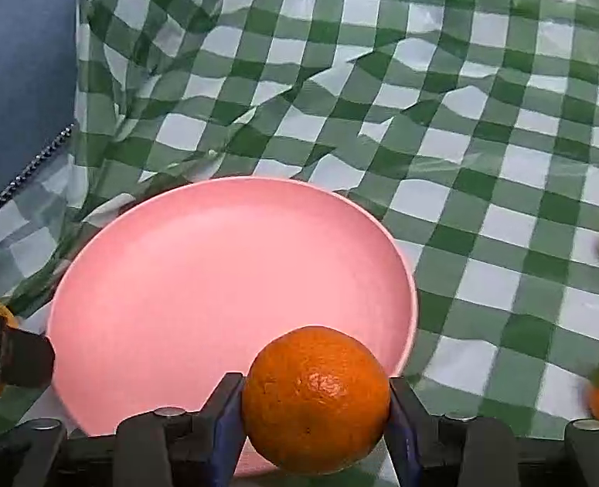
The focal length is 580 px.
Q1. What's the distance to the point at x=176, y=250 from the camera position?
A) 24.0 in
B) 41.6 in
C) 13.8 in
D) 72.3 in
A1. C) 13.8 in

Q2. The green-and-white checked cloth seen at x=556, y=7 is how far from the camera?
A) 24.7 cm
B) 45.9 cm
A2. B) 45.9 cm

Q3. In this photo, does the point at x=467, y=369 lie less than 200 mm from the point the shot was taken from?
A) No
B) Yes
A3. A) No

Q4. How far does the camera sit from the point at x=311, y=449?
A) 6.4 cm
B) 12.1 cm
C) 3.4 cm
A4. B) 12.1 cm

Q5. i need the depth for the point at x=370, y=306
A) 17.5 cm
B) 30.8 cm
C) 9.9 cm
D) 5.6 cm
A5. B) 30.8 cm

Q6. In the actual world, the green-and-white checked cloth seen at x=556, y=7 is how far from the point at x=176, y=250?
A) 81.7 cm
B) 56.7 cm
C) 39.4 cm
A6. C) 39.4 cm

